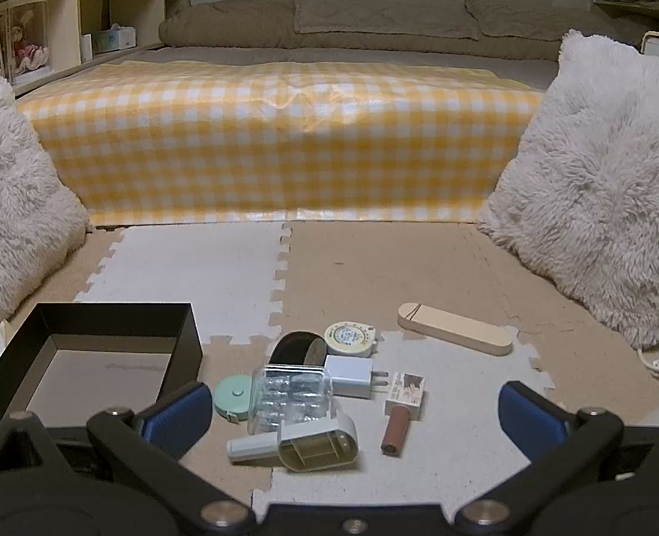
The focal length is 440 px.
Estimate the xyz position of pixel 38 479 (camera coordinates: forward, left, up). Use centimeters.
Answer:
(5.5, 4.8, -3.4)

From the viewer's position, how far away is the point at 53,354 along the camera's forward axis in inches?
17.30

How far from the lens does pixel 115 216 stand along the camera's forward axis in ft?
2.369

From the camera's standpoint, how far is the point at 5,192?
0.495 m

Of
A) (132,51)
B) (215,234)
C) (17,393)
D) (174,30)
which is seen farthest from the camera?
(174,30)

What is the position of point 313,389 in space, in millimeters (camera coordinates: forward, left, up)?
(380, 15, -106)

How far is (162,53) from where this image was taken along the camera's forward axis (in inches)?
54.18

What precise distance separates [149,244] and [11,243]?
229 mm

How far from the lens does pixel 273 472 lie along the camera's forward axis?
33.7cm

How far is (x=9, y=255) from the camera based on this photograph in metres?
0.489

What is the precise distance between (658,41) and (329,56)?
112.8cm

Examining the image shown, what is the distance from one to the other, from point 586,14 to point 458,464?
2.127 m

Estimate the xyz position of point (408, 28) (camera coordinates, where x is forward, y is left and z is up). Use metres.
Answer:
(1.502, -0.289, 0.913)

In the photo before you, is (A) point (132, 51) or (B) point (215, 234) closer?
(B) point (215, 234)

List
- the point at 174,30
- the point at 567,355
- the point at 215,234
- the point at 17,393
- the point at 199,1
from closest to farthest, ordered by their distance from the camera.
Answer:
the point at 17,393 → the point at 567,355 → the point at 215,234 → the point at 174,30 → the point at 199,1

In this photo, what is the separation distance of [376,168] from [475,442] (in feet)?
1.439

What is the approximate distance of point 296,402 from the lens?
14.61 inches

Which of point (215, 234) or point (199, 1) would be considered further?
point (199, 1)

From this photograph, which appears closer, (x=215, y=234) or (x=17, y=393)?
(x=17, y=393)

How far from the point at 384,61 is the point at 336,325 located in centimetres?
124.4

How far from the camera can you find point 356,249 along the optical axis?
2.114ft

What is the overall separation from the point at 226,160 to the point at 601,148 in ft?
1.722

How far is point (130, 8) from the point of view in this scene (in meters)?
1.403
